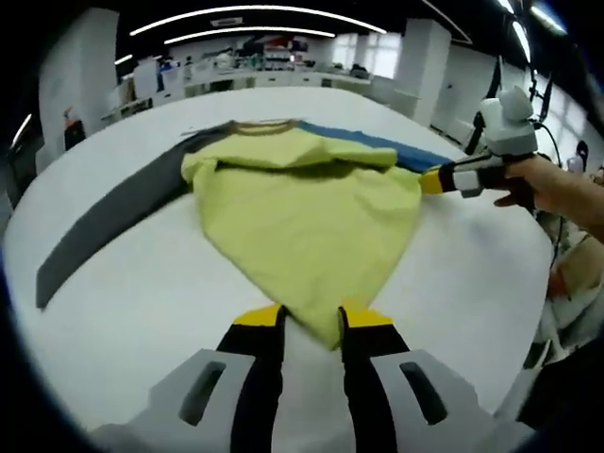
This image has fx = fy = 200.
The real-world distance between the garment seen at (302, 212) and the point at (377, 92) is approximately 2.32 m.
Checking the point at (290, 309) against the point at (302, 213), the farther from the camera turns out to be the point at (302, 213).
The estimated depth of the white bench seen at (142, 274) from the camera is 0.12 m.
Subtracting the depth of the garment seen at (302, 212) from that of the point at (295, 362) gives -0.09 m.
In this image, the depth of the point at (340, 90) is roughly 0.89 m.
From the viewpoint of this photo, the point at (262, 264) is 0.14 m away.
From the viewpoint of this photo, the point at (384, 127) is 0.43 m away.
